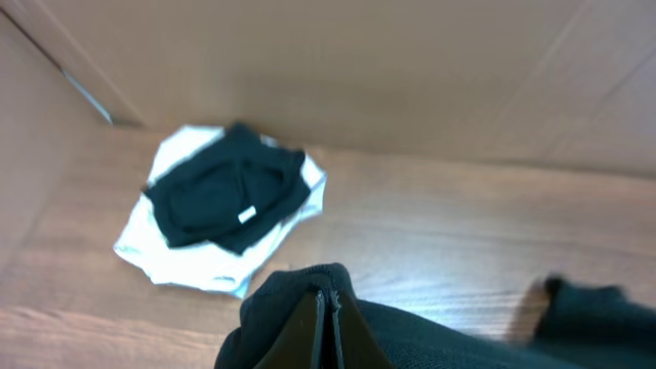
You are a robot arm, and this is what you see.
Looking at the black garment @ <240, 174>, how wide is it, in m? In reality, the black garment @ <240, 174> is 0.223 m wide.
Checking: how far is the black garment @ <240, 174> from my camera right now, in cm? The camera sees the black garment @ <240, 174> at a depth of 50.3 cm.
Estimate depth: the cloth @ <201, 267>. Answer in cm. Measured from the camera, the cloth @ <201, 267> is 48.0 cm away.
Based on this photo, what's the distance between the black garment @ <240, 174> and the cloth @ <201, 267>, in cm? The black garment @ <240, 174> and the cloth @ <201, 267> are 14.5 cm apart.
